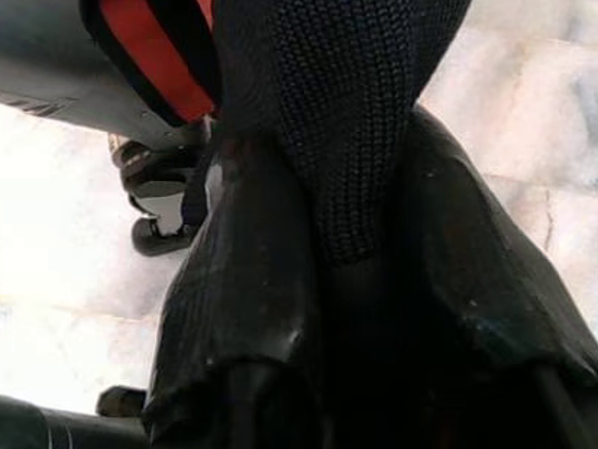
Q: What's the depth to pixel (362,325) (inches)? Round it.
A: 3 in
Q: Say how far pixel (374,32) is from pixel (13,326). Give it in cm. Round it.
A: 89 cm
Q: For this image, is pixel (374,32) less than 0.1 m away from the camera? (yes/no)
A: Yes
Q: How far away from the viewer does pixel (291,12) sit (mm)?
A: 65 mm
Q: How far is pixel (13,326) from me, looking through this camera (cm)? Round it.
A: 83 cm
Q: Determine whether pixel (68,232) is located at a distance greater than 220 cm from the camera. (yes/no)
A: No
